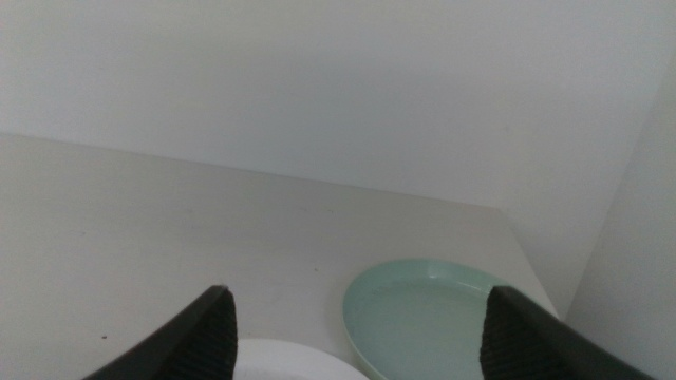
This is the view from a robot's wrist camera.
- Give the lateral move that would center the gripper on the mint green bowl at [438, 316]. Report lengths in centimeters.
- Right 8.3cm.
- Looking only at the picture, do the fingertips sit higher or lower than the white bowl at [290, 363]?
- Higher.
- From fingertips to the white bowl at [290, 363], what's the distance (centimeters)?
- 22.7cm.
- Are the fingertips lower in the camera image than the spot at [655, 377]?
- No.
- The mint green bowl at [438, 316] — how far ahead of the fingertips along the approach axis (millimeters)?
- 257mm.
